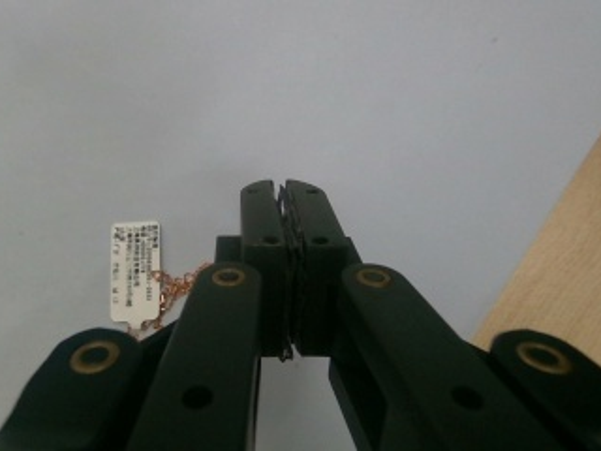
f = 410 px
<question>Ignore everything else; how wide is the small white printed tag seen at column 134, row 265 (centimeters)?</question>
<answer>~1.2 cm.</answer>
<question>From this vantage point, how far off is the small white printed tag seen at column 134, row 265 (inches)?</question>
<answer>~5.0 in.</answer>
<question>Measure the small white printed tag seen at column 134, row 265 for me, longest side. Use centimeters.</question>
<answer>~3.3 cm.</answer>
